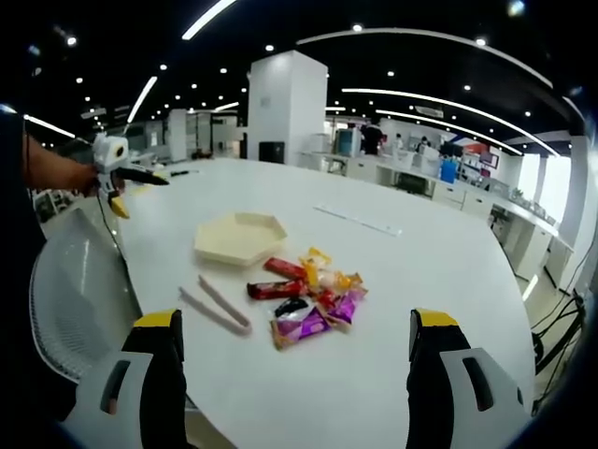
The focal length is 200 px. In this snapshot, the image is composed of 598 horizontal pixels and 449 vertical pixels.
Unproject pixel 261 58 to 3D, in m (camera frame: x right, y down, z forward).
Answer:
(-0.648, -3.172, 2.717)

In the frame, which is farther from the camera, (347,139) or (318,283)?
(347,139)

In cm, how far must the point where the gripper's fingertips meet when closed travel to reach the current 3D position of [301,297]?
18.3

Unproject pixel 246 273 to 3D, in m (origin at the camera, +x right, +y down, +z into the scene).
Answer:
(-0.091, 0.088, 0.352)

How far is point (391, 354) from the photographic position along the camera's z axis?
0.201m

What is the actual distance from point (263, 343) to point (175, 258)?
0.275 m

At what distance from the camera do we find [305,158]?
10.385 ft

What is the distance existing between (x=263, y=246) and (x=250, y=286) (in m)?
0.134

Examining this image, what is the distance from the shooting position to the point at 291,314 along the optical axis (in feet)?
0.891

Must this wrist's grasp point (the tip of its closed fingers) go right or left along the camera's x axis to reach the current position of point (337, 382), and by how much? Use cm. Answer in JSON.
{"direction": "right", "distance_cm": 3.8}

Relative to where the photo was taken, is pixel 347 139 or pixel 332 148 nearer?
pixel 347 139

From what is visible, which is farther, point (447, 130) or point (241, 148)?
point (447, 130)

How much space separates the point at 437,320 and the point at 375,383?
0.548ft

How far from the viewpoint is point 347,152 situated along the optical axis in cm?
250.1

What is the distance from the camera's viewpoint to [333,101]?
17.984ft

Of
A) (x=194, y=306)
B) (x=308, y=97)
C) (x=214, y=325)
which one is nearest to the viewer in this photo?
(x=214, y=325)

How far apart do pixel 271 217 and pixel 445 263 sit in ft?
1.542

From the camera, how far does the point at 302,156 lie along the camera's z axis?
314.3 cm

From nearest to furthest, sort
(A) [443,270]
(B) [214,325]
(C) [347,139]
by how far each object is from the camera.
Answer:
(B) [214,325]
(A) [443,270]
(C) [347,139]

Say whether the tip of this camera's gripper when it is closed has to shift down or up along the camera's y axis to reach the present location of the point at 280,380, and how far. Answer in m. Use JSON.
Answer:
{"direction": "down", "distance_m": 0.121}

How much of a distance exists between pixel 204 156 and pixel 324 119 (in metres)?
3.857

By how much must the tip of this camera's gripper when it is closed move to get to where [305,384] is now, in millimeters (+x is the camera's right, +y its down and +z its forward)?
(0, 125, 45)

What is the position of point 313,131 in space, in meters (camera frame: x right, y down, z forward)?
(0.327, -1.708, 3.290)

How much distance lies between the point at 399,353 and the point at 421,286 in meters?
0.171

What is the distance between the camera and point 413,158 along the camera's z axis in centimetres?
205.9

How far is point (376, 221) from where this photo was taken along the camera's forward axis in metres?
0.596

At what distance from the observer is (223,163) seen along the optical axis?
1579 millimetres
